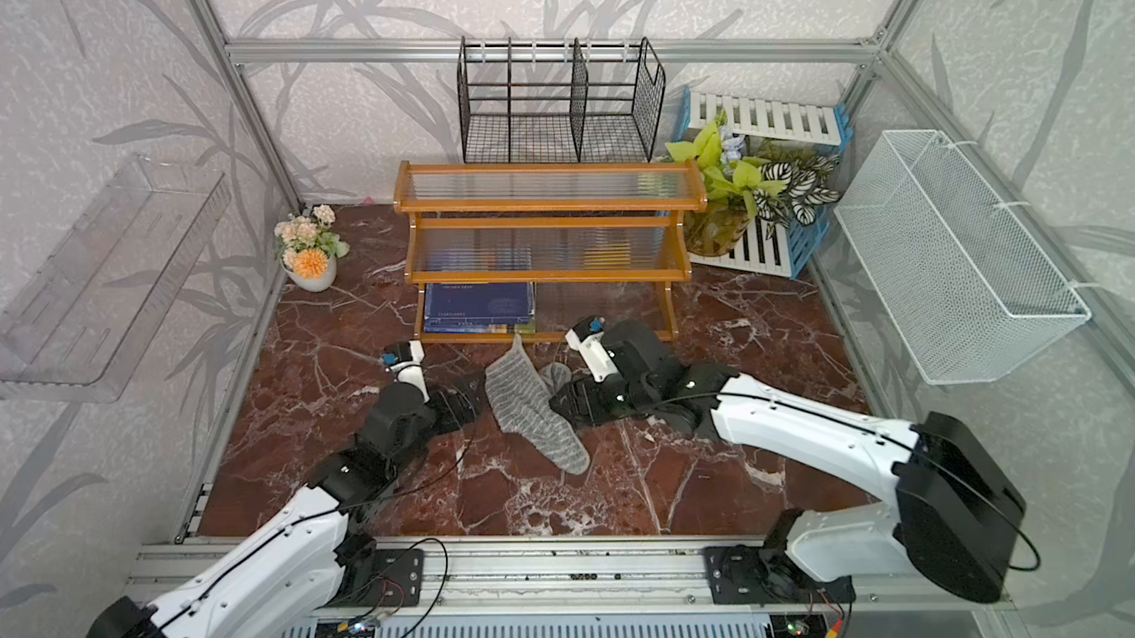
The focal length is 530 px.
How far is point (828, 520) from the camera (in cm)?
60.3
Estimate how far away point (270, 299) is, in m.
1.113
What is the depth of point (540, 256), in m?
1.126
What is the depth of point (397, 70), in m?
1.015
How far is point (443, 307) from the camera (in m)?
1.004
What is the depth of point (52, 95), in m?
0.637
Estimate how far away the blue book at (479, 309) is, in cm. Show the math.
Endpoints: (422, 309), (536, 309)
Real span ≈ 21.6 cm
Span in the image = 536 − 422 = 114 px
Distance = focal length × real span / span in the image = 530 × 21.6 / 114 = 100.4 cm
